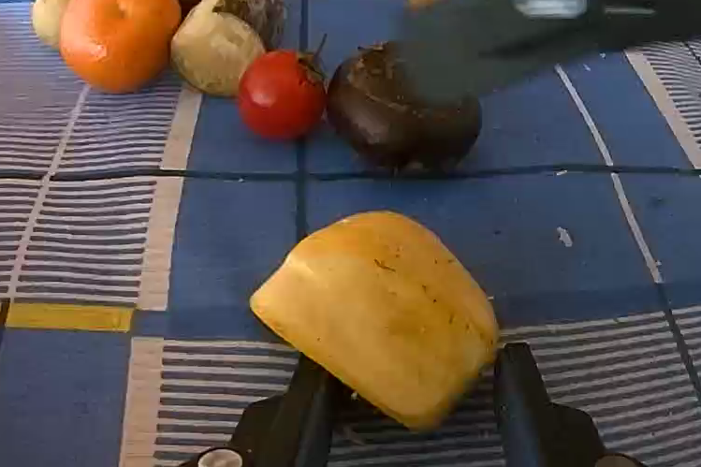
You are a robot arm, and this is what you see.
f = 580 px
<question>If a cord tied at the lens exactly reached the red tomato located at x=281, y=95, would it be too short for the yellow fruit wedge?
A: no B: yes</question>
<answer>A: no</answer>
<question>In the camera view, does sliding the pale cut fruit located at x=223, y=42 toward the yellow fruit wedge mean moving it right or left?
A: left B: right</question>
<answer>B: right</answer>
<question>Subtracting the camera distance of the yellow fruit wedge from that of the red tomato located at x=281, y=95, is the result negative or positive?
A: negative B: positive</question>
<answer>B: positive</answer>
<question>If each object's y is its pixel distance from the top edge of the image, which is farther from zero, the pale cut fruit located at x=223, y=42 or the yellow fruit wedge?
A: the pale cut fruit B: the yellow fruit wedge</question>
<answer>B: the yellow fruit wedge</answer>
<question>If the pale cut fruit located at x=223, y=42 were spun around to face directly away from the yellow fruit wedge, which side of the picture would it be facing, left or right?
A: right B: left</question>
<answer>B: left</answer>
